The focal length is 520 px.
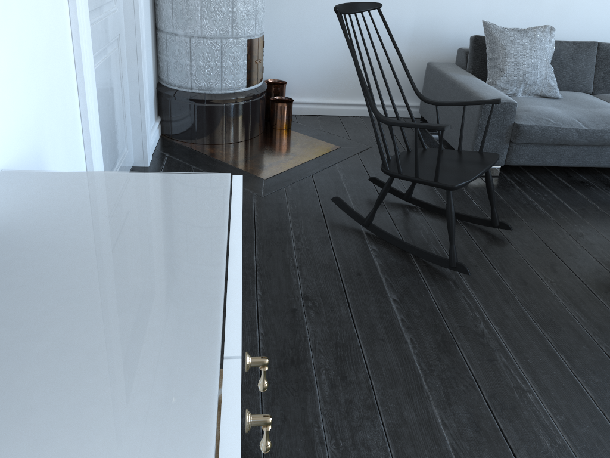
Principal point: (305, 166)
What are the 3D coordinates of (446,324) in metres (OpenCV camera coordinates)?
(0.52, 0.58, 1.94)

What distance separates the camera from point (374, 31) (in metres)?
3.93

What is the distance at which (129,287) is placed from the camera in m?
9.38

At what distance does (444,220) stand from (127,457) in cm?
753

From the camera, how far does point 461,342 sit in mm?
1844

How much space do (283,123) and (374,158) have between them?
2.48 ft

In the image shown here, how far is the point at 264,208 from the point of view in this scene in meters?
2.66

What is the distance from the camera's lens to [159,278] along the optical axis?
31.4 feet

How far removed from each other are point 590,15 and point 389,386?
3.61 metres

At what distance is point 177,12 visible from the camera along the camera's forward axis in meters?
3.13

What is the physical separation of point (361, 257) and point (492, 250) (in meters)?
0.63

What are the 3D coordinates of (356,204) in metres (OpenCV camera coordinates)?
(0.27, 0.20, 2.77)

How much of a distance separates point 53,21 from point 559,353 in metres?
1.97

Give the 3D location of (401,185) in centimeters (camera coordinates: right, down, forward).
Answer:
(56, 11, 302)

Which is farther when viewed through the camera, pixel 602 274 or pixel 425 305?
pixel 602 274

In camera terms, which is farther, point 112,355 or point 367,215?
point 112,355

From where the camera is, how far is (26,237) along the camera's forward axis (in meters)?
9.20

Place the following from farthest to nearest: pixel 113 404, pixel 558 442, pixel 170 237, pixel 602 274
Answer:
1. pixel 170 237
2. pixel 113 404
3. pixel 602 274
4. pixel 558 442

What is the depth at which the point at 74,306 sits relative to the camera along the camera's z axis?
900 cm

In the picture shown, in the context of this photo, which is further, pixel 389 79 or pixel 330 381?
pixel 389 79

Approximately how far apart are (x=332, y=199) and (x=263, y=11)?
144cm

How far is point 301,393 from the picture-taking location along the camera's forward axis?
1.59 m

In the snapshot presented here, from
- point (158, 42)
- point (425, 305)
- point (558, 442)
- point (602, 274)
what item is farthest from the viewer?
point (158, 42)
